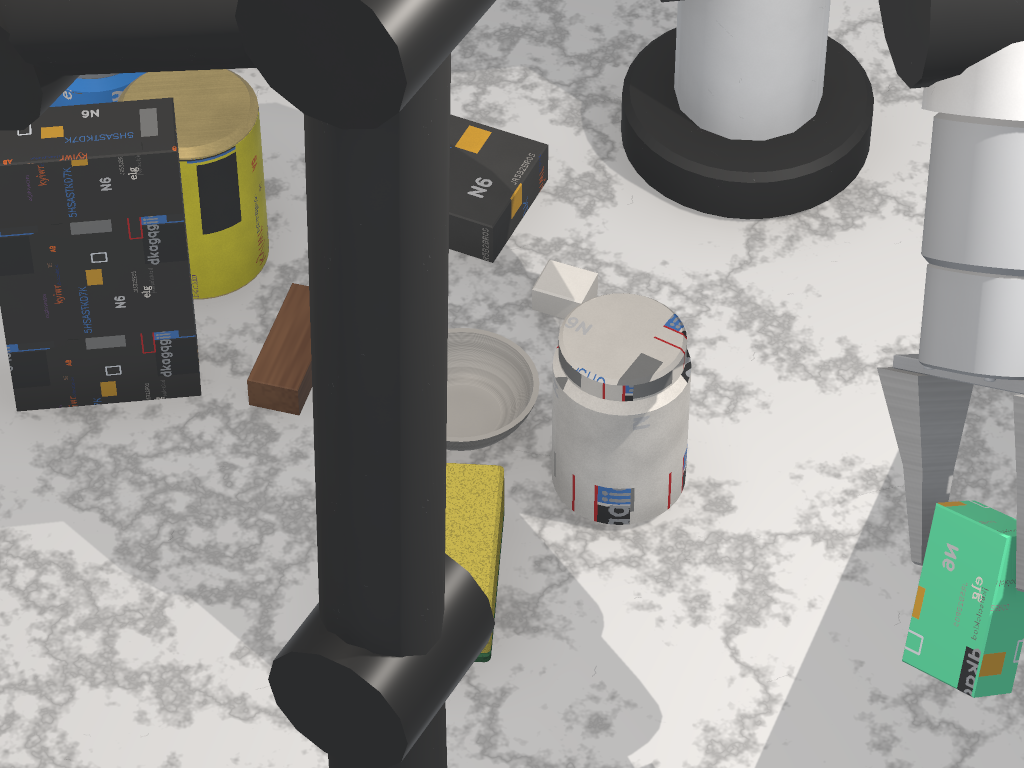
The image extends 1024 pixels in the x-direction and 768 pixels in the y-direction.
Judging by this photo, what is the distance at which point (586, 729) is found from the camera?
1.626 m

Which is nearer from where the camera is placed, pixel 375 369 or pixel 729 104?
pixel 375 369

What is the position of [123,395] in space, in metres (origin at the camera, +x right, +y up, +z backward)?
(-0.200, -0.006, -1.767)

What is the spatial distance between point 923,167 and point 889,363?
0.152 m

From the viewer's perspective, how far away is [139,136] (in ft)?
5.432

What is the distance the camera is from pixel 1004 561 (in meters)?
1.425

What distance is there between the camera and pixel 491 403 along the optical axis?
5.793ft

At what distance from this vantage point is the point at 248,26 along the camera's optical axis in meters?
1.142

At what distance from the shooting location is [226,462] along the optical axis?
174.4 cm

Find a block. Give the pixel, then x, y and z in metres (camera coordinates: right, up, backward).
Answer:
[285, 358], at (-0.117, 0.013, -1.766)

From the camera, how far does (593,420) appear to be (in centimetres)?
165.5

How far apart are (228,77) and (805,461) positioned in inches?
14.13

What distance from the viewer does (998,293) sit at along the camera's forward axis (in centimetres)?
140.4

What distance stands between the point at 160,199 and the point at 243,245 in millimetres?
138

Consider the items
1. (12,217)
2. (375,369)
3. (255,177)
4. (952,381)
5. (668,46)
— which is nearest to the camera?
(375,369)

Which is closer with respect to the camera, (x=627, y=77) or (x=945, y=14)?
(x=945, y=14)

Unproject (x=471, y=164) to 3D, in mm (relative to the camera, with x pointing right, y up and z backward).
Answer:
(-22, 119, -1855)

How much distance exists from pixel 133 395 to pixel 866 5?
20.05 inches
